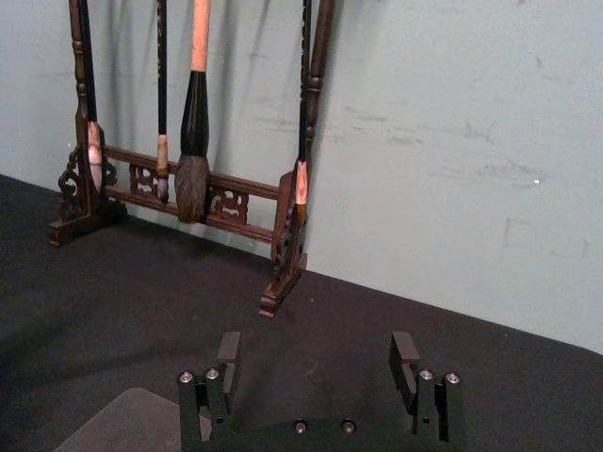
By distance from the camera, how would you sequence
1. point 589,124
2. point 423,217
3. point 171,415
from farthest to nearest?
point 423,217
point 589,124
point 171,415

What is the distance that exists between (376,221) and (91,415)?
281 millimetres

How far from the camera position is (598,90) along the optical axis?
0.908ft

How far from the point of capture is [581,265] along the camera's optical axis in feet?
1.045

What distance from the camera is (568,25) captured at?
0.889 ft

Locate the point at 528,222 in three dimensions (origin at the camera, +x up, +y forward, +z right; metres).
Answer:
(0.003, 0.324, 0.201)

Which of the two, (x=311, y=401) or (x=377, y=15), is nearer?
(x=311, y=401)

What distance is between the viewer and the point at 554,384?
29.3cm

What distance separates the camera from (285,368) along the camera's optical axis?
0.924 feet

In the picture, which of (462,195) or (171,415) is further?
(462,195)

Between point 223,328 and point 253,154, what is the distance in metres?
0.185

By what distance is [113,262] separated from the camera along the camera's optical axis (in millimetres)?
385

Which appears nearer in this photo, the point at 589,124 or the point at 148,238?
the point at 589,124

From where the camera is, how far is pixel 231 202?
369 mm

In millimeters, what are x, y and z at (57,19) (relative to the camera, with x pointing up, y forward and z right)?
(252, 447, -294)

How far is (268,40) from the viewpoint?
355 mm

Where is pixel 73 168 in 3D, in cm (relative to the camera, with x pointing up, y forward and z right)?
(6.3, 39.6, -24.3)

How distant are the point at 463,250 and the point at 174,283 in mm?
281

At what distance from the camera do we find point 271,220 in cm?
41.8

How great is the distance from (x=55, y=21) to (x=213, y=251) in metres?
0.344

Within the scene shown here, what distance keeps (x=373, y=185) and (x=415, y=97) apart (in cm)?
8.8

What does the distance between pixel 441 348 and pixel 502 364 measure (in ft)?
0.162

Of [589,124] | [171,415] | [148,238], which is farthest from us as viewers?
[148,238]
